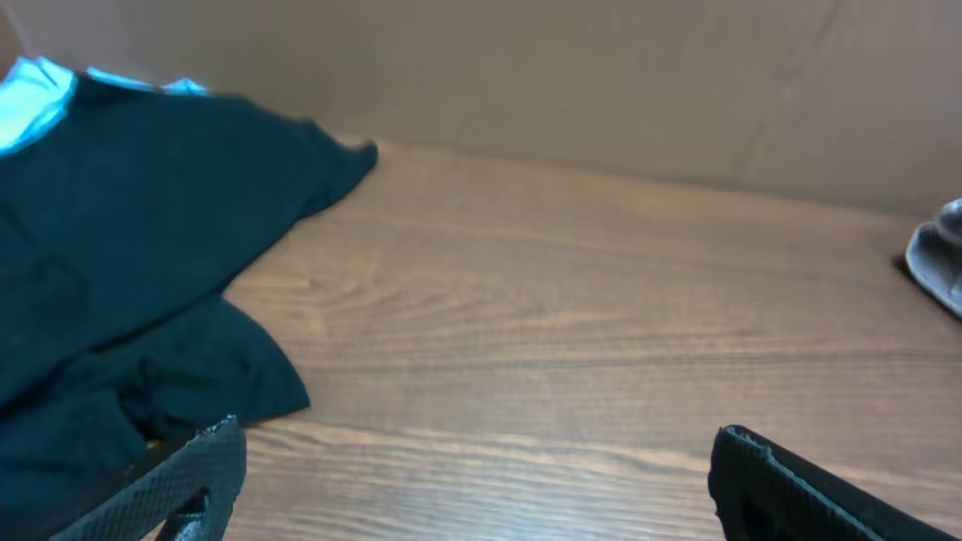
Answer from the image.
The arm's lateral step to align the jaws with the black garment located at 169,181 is 10 inches left.
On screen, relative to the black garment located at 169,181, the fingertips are lower.
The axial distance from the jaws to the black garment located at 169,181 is 13 inches.
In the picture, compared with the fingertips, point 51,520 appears lower.
